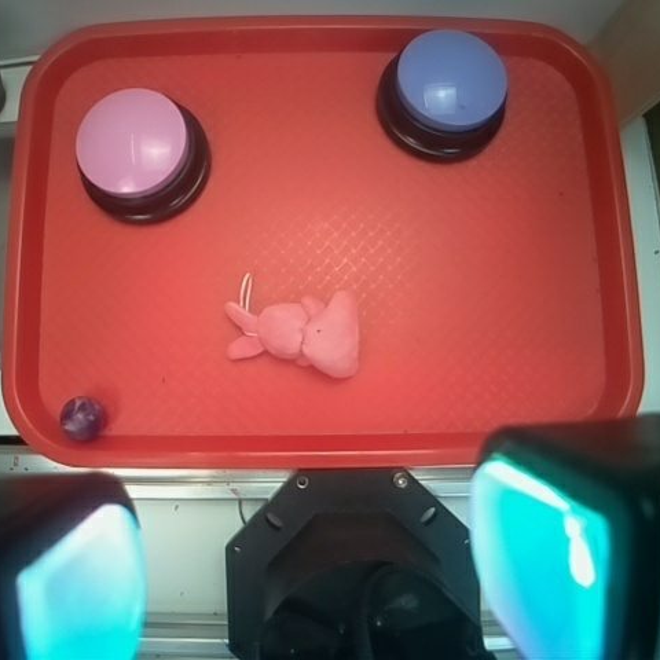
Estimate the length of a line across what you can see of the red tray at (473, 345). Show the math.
Actual size ≈ 40.5 cm
Edges: (8, 242), (631, 242)
Size in the image = 631 − 8 = 623 px
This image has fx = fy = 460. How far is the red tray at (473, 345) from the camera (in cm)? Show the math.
Depth = focal length × actual size ÷ size in the image = 460 × 40.5 ÷ 623 = 29.9 cm
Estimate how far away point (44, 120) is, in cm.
29.5
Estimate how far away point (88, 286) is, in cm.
29.1
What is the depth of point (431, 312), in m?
0.293
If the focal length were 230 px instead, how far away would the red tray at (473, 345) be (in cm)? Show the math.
Depth = focal length × actual size ÷ size in the image = 230 × 40.5 ÷ 623 = 15.0 cm
